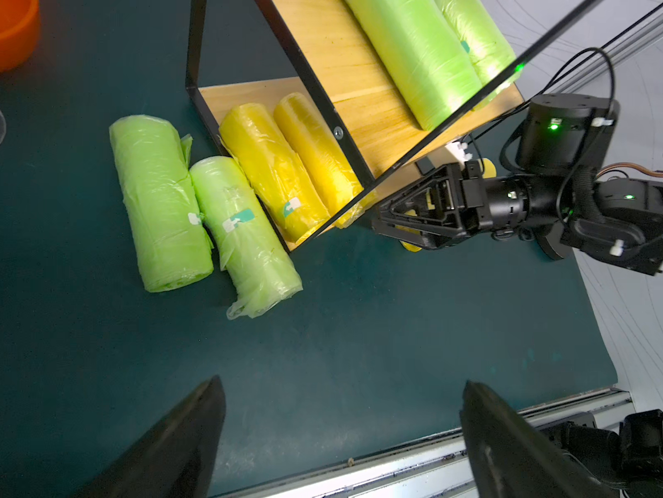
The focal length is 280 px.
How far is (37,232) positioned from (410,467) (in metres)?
0.41

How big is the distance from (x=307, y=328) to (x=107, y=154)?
242 mm

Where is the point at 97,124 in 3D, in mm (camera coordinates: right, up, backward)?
(-215, 108, -263)

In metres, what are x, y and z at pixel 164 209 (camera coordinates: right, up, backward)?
(-0.130, 0.029, -0.223)

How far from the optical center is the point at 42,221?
22.8 centimetres

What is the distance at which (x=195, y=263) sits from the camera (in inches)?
8.97

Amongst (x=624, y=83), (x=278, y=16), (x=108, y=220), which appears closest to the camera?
(x=278, y=16)

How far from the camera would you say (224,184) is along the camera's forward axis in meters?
0.25

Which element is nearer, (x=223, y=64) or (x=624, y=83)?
(x=223, y=64)

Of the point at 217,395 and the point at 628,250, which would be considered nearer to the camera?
the point at 217,395

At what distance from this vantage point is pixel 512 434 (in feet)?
0.21

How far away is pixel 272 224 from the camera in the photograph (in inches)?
12.06

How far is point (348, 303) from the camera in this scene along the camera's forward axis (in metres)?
0.33

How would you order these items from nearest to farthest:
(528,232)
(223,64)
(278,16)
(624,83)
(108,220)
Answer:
(278,16) < (108,220) < (528,232) < (223,64) < (624,83)

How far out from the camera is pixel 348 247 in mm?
355

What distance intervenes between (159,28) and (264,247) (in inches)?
10.89

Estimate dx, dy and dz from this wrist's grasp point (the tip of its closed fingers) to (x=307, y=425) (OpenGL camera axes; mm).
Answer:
(-27, -112, -180)

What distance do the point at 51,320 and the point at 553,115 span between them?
0.42 m

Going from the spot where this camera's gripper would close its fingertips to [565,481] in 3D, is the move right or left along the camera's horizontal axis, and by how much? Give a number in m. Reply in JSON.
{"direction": "right", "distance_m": 0.040}

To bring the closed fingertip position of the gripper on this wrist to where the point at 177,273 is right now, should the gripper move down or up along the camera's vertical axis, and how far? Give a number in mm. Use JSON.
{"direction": "up", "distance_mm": 30}

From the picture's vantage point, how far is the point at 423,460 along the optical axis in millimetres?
321

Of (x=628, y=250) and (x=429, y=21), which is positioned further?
(x=628, y=250)

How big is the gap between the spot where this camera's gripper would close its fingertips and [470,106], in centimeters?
12.0

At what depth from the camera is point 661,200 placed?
8.48 inches

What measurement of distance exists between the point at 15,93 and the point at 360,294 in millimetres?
362

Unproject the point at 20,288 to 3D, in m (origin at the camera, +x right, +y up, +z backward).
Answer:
(-0.225, -0.026, -0.213)

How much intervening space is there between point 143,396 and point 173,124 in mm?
240
